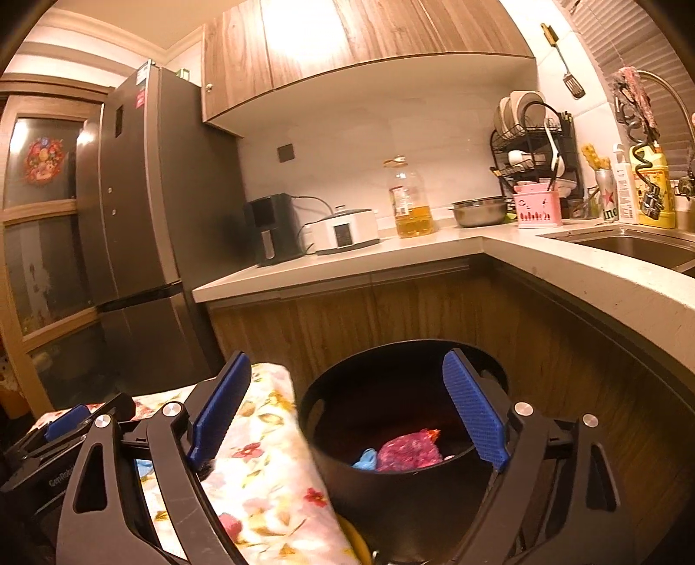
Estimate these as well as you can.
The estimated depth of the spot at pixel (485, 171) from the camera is 113 centimeters.
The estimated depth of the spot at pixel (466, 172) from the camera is 115 centimeters.
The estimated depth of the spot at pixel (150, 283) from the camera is 77 centimeters.
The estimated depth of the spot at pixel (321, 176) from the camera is 127 centimeters.
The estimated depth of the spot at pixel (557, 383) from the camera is 34 centimeters.
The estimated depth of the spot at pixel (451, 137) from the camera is 112 centimeters.
